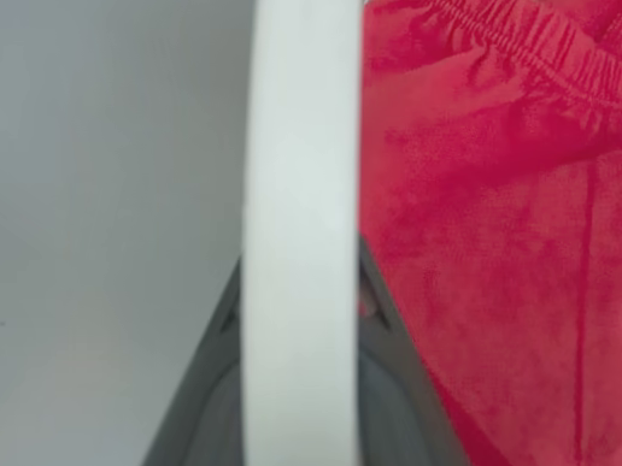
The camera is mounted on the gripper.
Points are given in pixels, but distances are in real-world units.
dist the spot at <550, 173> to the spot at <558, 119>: 14mm
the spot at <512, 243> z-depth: 139mm
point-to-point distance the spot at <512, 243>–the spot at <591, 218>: 18mm
